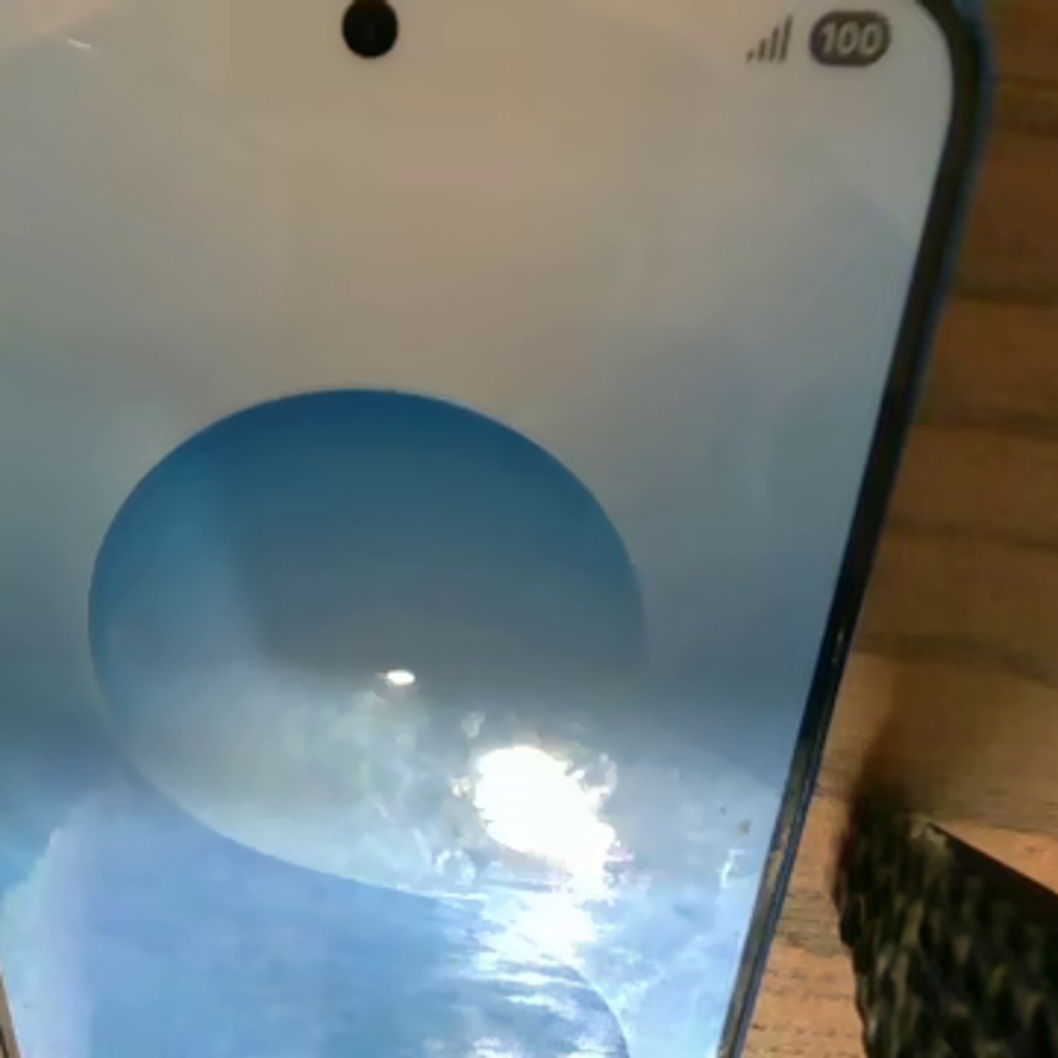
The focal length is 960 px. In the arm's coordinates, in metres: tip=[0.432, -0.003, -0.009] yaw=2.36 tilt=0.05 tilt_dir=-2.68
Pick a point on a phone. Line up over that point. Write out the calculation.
Phone: at (380, 310)
Spot straight below the gripper: (394, 867)
Gap right in the image: about -0.002 m
Gap up in the image: about 0.057 m
Image right, in the arm's axes = (cos(yaw), sin(yaw)) = (cos(2.36), sin(2.36)) = (-0.710, 0.704)
Image up, in the arm's axes = (-sin(yaw), cos(yaw)) = (-0.704, -0.710)
Move = gap right * image right + gap up * image up = -0.002 * (-0.710, 0.704) + 0.057 * (-0.704, -0.710) = (-0.039, -0.042) m
Target = tip + move = (0.432, -0.003) + (-0.039, -0.042) = (0.393, -0.045) m
Length of the move = sqrt((-0.039)^2 + (-0.042)^2) = 0.057 m
Lined up to begin with (within 0.02 m)? 0.057 >= 0.02, so no
